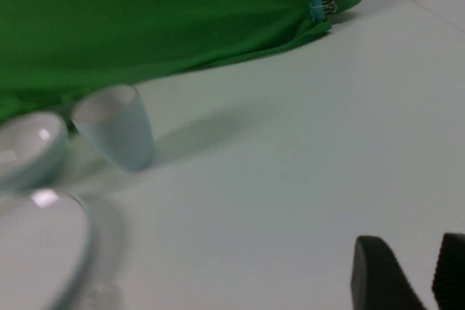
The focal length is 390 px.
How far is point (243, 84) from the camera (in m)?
0.581
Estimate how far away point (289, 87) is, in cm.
52.1
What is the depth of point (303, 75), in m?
0.537
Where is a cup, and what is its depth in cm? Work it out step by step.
Pixel: (118, 129)
Edge pixels: (91, 142), (148, 118)
Apparent size = √((148 − 91)² + (142 − 118)²) = 62 px
Actual size ≈ 6.4 cm
Depth = focal length × actual size ÷ apparent size = 390 × 6.4 ÷ 62 = 40.3 cm
